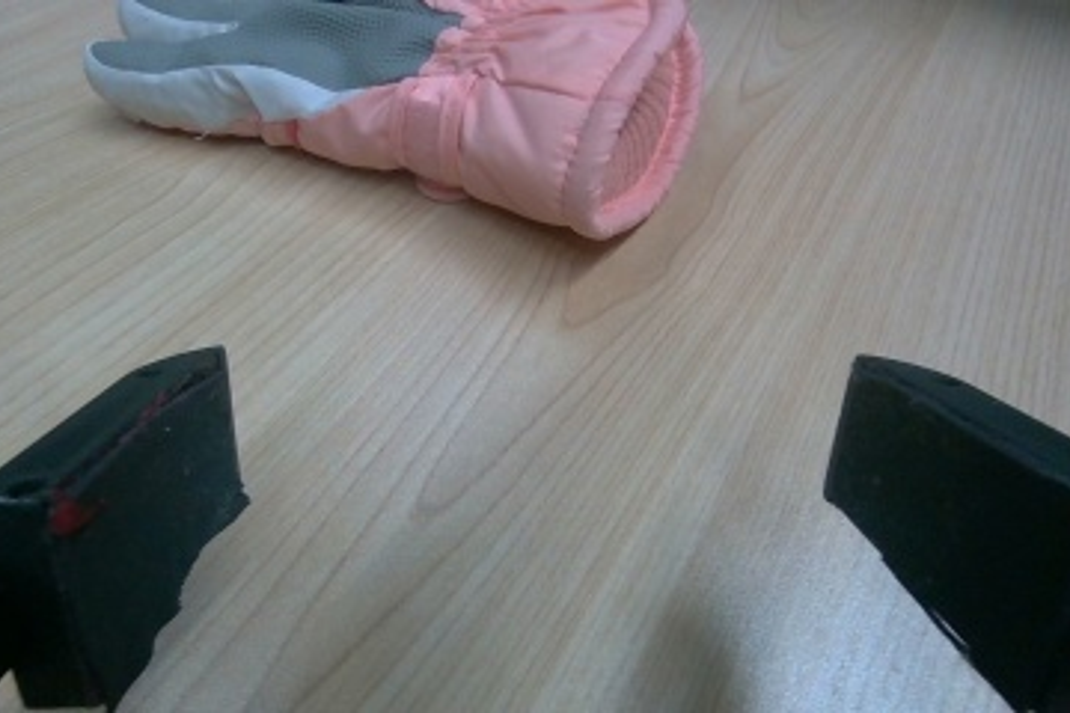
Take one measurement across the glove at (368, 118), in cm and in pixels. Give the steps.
True span ~ 17.6 cm
Endpoints: (141, 118), (694, 118)
Span in pixels = 694 - 141 = 553 px
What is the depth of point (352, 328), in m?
0.159
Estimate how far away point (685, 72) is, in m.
0.177
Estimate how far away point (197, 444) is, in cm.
8.1
